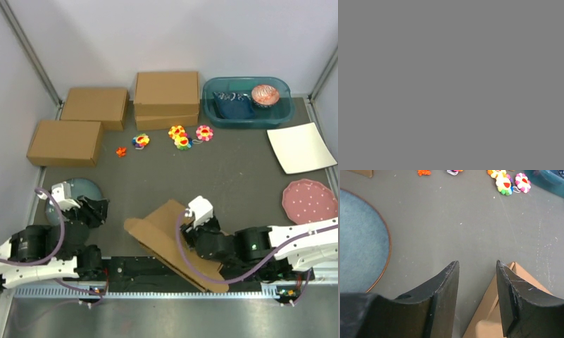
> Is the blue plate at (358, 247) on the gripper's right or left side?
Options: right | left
left
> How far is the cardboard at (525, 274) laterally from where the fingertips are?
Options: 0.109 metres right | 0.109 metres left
0.109 metres right
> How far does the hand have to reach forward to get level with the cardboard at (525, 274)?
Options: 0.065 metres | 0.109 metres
0.109 metres
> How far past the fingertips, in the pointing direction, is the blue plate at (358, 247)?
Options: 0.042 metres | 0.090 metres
0.090 metres
